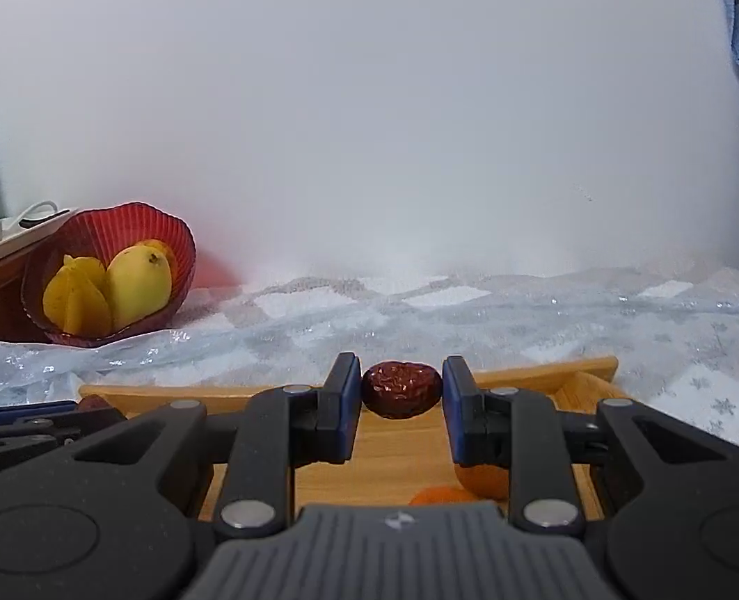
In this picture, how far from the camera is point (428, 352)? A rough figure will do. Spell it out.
Forty-two centimetres.

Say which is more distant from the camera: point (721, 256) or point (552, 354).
Point (721, 256).

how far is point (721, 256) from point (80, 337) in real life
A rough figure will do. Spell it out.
Seventy-nine centimetres.

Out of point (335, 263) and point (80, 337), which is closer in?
Point (80, 337).

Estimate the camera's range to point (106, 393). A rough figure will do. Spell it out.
Thirty-five centimetres.

